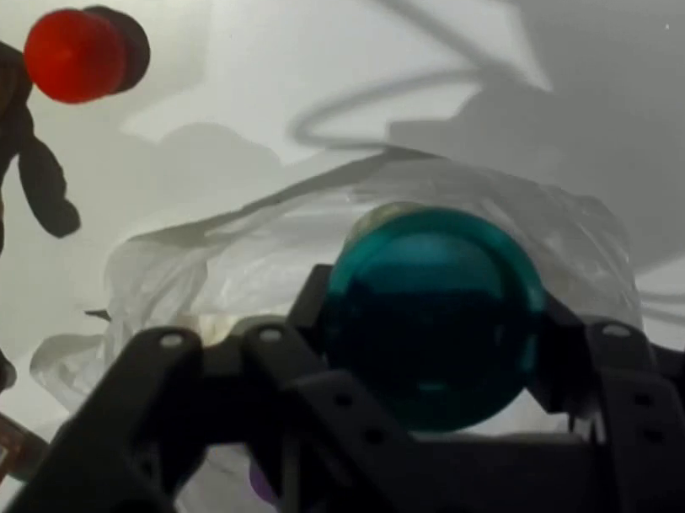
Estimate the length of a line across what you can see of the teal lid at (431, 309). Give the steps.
Actual span ≈ 5.2 cm
Edges: (350, 243), (524, 386)
Apparent span = sqrt((524 - 350)^2 + (386 - 243)^2) = 225 px
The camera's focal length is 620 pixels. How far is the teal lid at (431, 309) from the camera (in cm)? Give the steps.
Distance = focal length * actual span / apparent span = 620 * 5.2 / 225 = 14.3 cm
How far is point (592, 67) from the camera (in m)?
0.304
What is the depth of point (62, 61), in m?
0.265
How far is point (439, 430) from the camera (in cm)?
14.5
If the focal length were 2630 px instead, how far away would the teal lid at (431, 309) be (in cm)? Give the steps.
Distance = focal length * actual span / apparent span = 2630 * 5.2 / 225 = 60.8 cm
